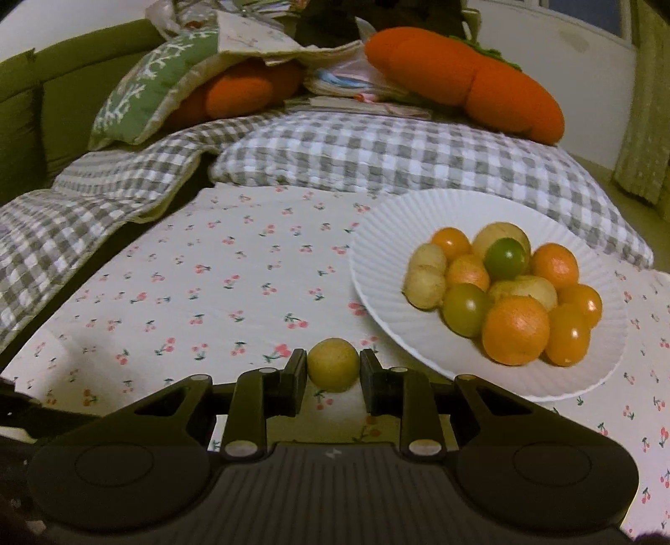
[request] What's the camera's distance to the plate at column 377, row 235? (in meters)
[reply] 0.223 meters.
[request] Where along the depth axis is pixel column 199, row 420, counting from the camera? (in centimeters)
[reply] 7.0 centimeters.
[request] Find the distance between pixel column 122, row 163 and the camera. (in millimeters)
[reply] 399 millimeters.
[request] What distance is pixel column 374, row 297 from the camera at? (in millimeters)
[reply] 173 millimeters.
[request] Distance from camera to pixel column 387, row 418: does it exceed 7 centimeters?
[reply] Yes.
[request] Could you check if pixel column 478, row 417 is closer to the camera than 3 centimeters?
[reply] No.
